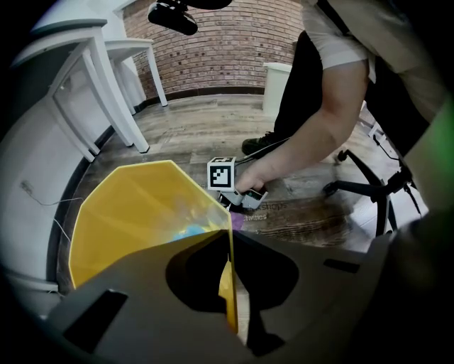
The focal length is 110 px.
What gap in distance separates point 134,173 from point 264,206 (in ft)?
1.245

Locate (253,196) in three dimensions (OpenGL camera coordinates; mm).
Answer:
(71, -44, -274)

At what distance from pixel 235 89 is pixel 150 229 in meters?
1.529

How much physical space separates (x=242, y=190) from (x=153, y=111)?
135.8cm

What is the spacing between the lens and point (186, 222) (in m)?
0.214

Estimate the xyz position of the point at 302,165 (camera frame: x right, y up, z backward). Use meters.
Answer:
(0.168, 0.031, -0.210)

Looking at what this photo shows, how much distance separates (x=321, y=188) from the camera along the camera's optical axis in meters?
0.404

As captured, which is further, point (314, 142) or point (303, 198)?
point (303, 198)

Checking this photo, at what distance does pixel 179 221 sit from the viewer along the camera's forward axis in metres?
0.210

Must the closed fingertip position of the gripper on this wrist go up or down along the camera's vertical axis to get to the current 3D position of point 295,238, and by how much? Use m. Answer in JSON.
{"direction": "down", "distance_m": 0.145}

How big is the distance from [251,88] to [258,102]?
330 mm

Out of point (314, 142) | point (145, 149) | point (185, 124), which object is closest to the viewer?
point (314, 142)

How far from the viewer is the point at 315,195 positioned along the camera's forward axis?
387mm

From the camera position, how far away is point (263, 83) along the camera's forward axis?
1020mm

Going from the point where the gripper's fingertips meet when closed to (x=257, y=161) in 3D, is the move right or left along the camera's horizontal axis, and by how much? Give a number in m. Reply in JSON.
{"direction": "right", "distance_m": 0.067}

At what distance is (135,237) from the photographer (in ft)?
0.482

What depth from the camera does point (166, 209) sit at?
0.184 m

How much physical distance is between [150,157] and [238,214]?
1.896 feet

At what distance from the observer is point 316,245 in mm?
281

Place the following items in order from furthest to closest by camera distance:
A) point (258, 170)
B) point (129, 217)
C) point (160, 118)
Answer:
point (160, 118), point (258, 170), point (129, 217)

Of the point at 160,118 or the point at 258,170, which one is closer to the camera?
the point at 258,170

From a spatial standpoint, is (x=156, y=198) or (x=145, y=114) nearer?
(x=156, y=198)

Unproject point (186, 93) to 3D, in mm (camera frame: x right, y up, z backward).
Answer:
(-512, 1079, -1075)

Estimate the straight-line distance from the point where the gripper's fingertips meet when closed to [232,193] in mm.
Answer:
139

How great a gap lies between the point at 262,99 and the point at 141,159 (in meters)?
1.305

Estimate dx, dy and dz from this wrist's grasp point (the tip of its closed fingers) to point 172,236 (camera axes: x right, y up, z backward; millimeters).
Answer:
(-127, -67, -91)

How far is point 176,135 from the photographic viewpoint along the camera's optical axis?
0.638 m
